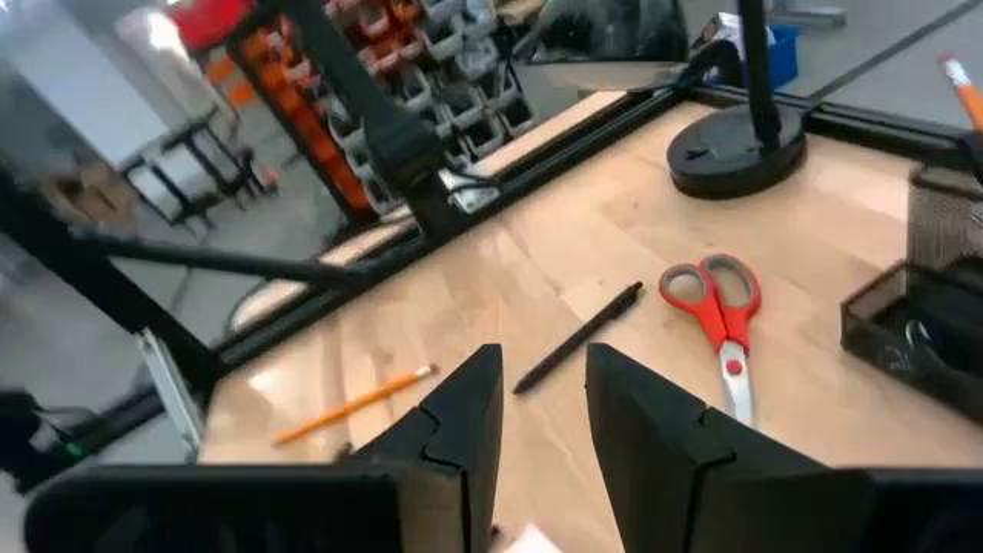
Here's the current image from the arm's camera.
Q: Does the end effector need a leftward or rightward shift to align with the orange pencil at <427, 369>?
A: Looks like left.
Q: Is the gripper going to be short of the black pen at <622, 301> even after moving 20 centimetres in the direction it points? Yes or no?
A: yes
Q: From the wrist camera, does the black pen at <622, 301> show up left or right of the gripper?
A: Going by the photo, right.
Q: up or down, end-effector frame, gripper line to the orange pencil at <427, 369>, how far
(Unit: centimeters)
A: Just 19.1 centimetres down.
Q: Forward gap along the approach axis between gripper tips and the orange pencil at <427, 369> (centimeters)?
A: Around 31.9 centimetres forward.
